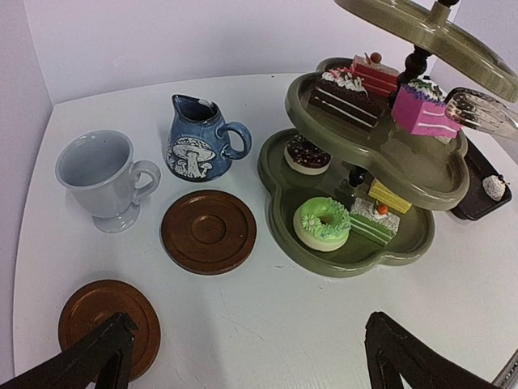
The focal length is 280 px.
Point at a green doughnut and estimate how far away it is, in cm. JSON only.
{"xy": [320, 220], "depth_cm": 30.9}
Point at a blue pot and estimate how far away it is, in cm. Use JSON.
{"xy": [200, 151], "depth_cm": 33.5}
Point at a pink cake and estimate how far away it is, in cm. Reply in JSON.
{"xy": [419, 105], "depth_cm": 19.7}
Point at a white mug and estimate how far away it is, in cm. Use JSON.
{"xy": [95, 168], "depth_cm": 28.6}
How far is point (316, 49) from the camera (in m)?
0.595
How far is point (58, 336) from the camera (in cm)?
20.2
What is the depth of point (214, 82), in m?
0.544
